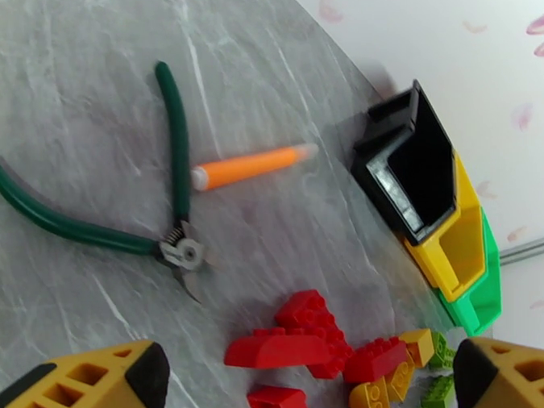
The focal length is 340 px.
Query: Suppose the picture is reflected across a vertical line. Would the green brick seen at <438, 399> then sit to the right or left of the orange marker seen at <211, 175>? Format: JSON
Result: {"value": "left"}
Query: A person stands across from the camera looking straight at it. To that person, is the orange marker seen at <211, 175> on the right or left side of the green brick seen at <438, 399>? Format: JSON
Result: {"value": "right"}
Query: Between the yellow bin seen at <439, 260> and the image centre, which has the smaller pixel x-coordinate, the centre or the object? Format: JSON
Result: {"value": "the centre"}
Query: Would the green brick seen at <438, 399> need a longer hook than the orange marker seen at <211, 175> to pull it in to the camera? Format: JSON
Result: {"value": "yes"}
Query: Could the gripper sweep through the whole left half of the photo and hit the part of the yellow bin seen at <439, 260>? Format: JSON
Result: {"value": "no"}
Query: Starting at the camera, which would the arm touch after the longer straight move, the orange marker seen at <211, 175> or the green brick seen at <438, 399>? Format: JSON
Result: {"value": "the green brick"}
